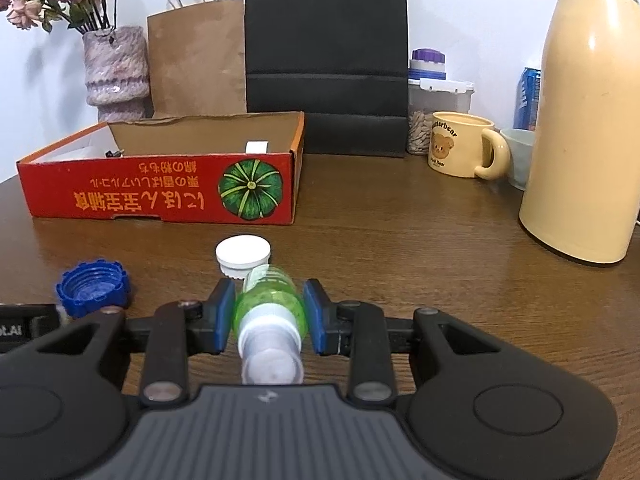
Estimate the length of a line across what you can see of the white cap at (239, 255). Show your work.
True size ≈ 4.1 cm
Edge pixels: (220, 264), (269, 244)
Apparent size = √((269 − 220)² + (264 − 244)²) = 53 px
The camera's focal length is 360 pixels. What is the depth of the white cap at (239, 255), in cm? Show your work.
Depth = focal length × true size ÷ apparent size = 360 × 4.1 ÷ 53 = 27.8 cm
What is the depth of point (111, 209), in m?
0.357
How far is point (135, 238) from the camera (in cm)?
32.7
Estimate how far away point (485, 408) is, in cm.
4.5
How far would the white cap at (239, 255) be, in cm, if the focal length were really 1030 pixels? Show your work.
Depth = focal length × true size ÷ apparent size = 1030 × 4.1 ÷ 53 = 79.7 cm
